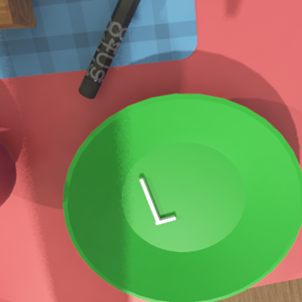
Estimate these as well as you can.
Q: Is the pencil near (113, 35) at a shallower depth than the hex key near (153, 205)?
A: Yes.
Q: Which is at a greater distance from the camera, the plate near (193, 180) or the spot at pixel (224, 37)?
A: The plate near (193, 180).
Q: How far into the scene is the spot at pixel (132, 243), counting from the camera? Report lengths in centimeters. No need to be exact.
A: About 22 cm.
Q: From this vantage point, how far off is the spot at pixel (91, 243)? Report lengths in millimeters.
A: About 212 mm.
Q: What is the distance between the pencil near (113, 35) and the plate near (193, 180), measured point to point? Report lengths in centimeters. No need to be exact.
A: About 11 cm.
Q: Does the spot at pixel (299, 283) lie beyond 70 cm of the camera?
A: Yes.
